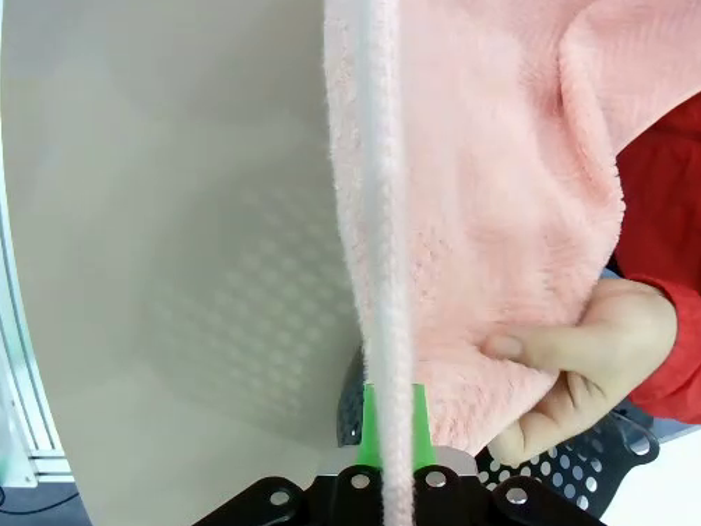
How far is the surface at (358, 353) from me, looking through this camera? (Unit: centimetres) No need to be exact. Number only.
51
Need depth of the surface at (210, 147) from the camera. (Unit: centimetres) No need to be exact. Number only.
44
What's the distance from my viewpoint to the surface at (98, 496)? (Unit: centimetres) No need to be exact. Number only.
50
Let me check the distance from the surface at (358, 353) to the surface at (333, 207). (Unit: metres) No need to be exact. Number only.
0.15
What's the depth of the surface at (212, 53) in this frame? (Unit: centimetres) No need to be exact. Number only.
42
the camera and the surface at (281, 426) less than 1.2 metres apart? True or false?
True
